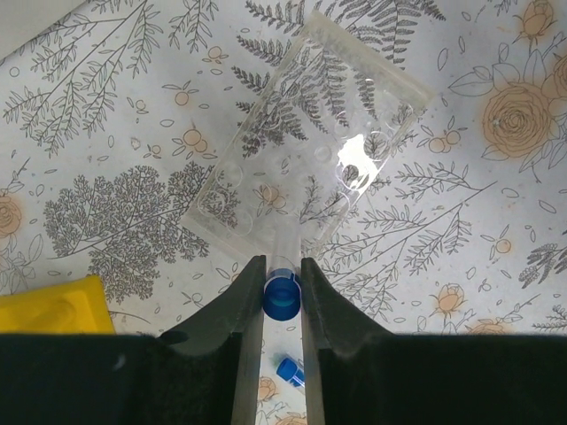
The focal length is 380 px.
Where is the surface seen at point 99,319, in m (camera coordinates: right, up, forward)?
(-0.122, -0.071, 0.253)

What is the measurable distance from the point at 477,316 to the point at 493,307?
0.038 ft

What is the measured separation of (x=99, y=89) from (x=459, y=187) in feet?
0.755

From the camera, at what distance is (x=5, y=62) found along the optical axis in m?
0.239

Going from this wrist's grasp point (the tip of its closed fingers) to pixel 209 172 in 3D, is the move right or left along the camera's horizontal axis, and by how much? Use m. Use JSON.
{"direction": "left", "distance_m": 0.047}

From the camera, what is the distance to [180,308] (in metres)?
0.258

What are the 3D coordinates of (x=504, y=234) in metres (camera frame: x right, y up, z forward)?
(0.138, -0.014, 0.234)

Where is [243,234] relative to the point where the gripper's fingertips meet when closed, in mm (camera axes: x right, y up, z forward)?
(-26, 6, 97)

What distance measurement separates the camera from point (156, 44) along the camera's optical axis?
0.756 feet

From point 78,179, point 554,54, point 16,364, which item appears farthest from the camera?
point 78,179

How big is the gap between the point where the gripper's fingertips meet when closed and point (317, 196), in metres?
0.097

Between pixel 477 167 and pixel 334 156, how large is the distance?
0.087 metres

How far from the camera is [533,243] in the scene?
0.234m

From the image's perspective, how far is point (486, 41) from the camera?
0.712 feet

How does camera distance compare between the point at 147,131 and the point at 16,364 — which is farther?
the point at 147,131

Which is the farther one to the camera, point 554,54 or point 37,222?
point 37,222

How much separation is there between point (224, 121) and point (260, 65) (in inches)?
1.57

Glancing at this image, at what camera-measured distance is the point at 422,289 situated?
0.800ft

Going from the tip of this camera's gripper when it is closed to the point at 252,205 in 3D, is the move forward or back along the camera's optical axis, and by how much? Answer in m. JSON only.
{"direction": "forward", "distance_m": 0.093}

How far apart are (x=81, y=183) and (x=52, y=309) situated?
84 millimetres

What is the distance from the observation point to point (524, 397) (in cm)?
3.0

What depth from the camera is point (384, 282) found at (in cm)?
24.5

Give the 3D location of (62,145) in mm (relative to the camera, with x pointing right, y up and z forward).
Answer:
(-142, 43, 245)

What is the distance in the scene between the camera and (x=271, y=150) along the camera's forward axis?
0.236m

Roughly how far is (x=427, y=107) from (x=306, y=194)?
0.291 ft

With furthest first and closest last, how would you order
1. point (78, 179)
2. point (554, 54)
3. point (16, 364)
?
point (78, 179)
point (554, 54)
point (16, 364)
